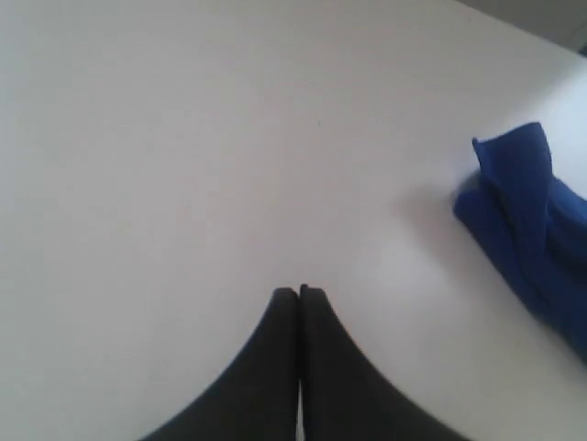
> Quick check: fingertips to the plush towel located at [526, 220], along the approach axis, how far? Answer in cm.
24.5 cm
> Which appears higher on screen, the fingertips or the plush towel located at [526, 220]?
the plush towel located at [526, 220]
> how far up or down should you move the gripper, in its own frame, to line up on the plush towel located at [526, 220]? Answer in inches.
down: 3.0 in
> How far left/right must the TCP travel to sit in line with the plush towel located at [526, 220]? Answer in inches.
right: 7.6 in
